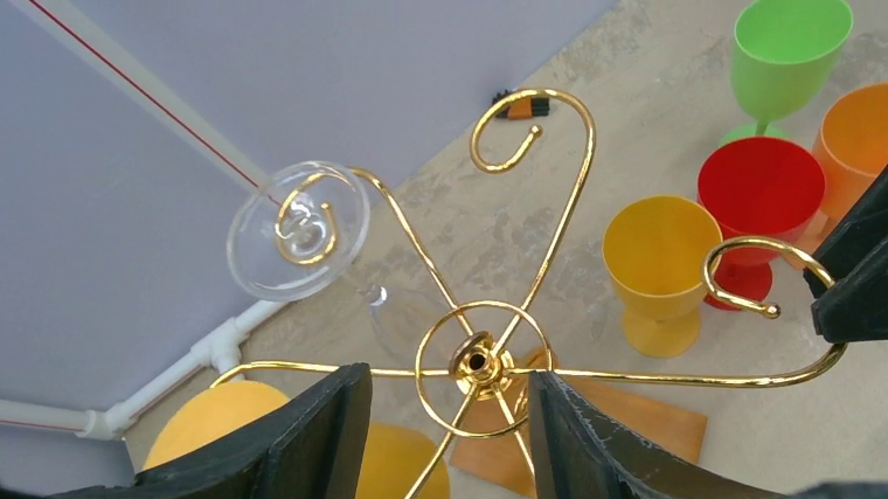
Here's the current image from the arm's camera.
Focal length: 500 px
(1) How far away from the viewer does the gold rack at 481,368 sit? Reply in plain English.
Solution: I'd estimate 19.4 cm.
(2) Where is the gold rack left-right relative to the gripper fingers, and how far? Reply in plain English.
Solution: Approximately 1.1 cm to the right.
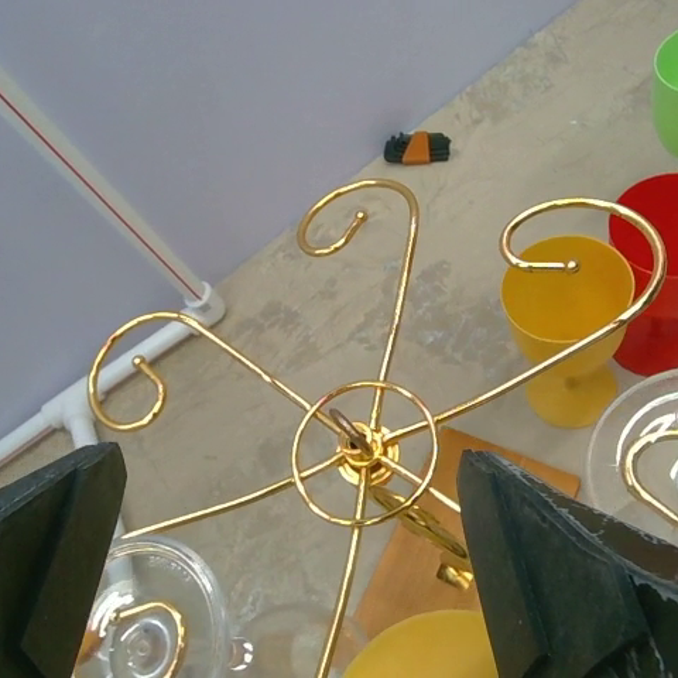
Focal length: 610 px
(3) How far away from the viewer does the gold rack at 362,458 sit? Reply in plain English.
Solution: I'd estimate 22.8 cm.
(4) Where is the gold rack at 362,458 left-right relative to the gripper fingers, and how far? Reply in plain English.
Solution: Approximately 2.4 cm to the right.
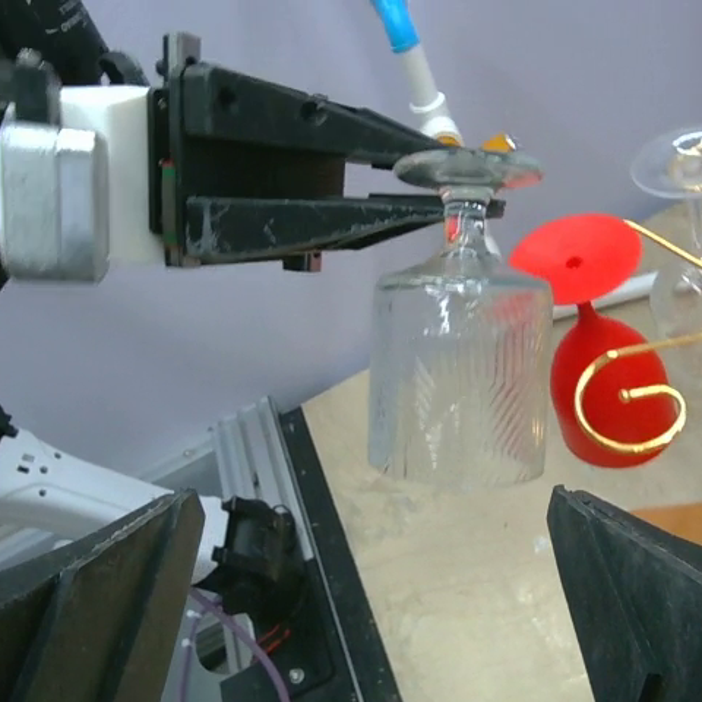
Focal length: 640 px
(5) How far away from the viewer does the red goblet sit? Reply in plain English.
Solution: I'd estimate 36.6 cm.
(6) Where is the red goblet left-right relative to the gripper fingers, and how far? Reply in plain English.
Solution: Approximately 11.6 cm to the right.
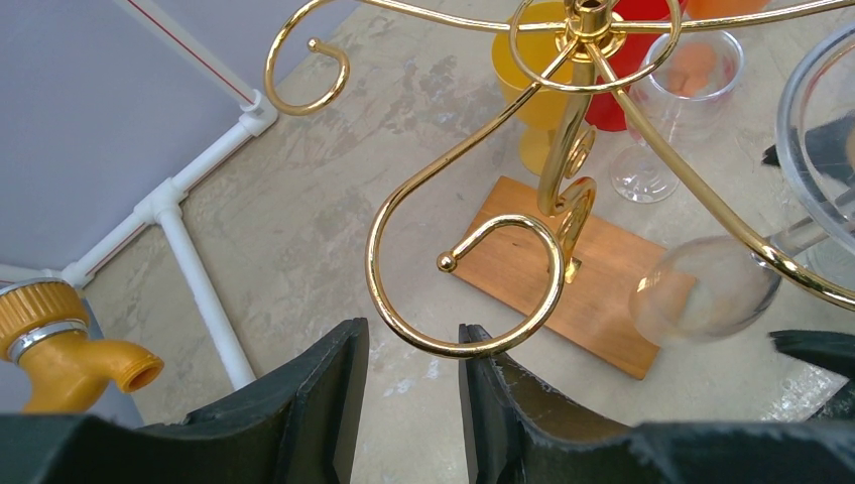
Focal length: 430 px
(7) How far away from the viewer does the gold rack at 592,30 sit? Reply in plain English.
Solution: I'd estimate 14.5 cm.
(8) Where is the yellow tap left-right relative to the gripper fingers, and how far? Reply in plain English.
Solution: Approximately 16.4 cm to the left.
